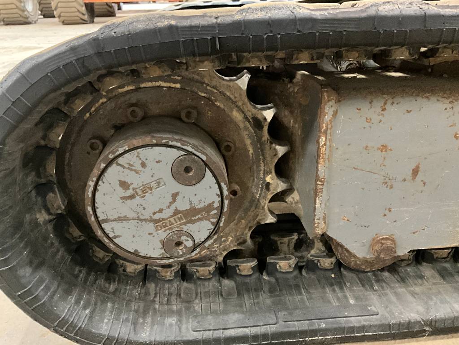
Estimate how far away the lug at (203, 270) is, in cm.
46.8
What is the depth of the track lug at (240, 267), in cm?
47.3
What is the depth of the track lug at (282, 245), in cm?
53.1
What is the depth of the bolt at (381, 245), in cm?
43.4
